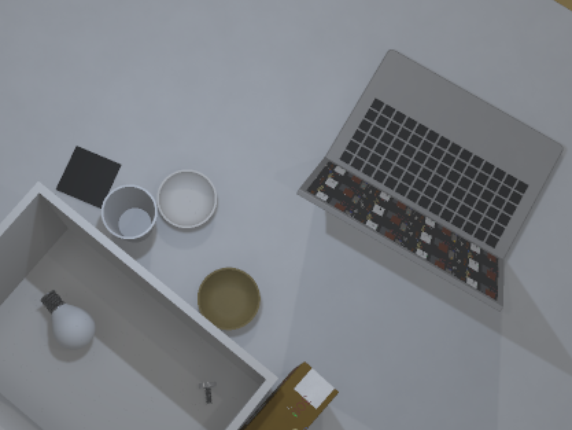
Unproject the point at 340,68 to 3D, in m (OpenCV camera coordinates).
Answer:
(0.083, -0.224, 1.423)

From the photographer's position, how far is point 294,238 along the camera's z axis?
136.1 cm

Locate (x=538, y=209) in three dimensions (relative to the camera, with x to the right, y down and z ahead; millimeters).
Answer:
(378, -8, 1395)

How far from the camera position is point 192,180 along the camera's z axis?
1362mm

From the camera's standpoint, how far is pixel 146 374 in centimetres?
130.2

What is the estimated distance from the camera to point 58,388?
1.29 m

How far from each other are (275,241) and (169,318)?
0.19 meters

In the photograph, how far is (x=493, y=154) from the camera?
139.7cm

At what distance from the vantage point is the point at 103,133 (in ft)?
4.51

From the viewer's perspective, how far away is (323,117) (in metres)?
1.40

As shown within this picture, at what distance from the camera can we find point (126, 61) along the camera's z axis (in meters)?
1.40

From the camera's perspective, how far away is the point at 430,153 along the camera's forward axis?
54.74 inches

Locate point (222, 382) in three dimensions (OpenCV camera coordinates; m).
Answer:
(-0.090, 0.238, 1.306)
